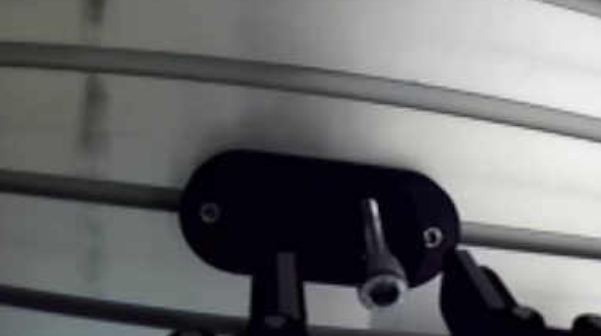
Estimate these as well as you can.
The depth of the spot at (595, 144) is 0.227 metres.
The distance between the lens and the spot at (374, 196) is 0.214 metres.
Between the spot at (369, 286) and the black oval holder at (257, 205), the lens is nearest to the spot at (369, 286).
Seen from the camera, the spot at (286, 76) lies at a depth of 0.221 metres.
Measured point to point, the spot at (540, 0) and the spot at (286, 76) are 0.103 metres apart.
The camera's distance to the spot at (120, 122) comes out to 0.216 metres.
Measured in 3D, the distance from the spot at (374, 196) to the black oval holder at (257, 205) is 0.041 metres.
